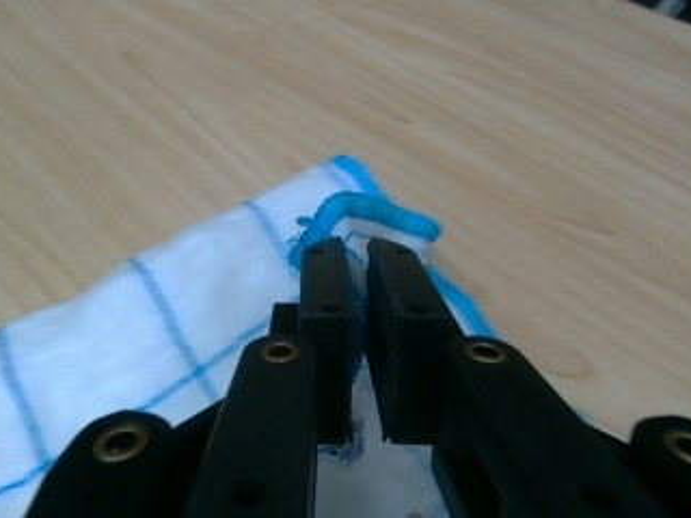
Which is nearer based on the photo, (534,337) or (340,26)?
(534,337)

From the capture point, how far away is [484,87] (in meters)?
0.25

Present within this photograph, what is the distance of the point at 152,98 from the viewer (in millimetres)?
220

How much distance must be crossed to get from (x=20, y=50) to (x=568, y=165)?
28.0 centimetres

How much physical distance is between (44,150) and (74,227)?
0.05 m

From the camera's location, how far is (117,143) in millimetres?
202

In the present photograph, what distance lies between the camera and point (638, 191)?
8.45 inches

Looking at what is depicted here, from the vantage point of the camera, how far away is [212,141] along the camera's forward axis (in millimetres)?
208

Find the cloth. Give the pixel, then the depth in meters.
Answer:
(173,324), 0.155 meters

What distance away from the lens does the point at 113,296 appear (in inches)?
6.29

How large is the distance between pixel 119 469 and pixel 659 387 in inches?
6.77

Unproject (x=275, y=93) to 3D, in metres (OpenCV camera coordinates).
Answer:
(-0.035, -0.082, 0.230)

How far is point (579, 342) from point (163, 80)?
0.713 feet

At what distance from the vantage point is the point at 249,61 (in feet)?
0.80

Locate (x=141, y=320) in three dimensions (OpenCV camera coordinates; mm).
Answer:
(-70, 21, 156)

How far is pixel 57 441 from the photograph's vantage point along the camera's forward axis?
132 millimetres

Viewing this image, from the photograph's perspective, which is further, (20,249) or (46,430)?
(20,249)

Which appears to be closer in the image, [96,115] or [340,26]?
[96,115]
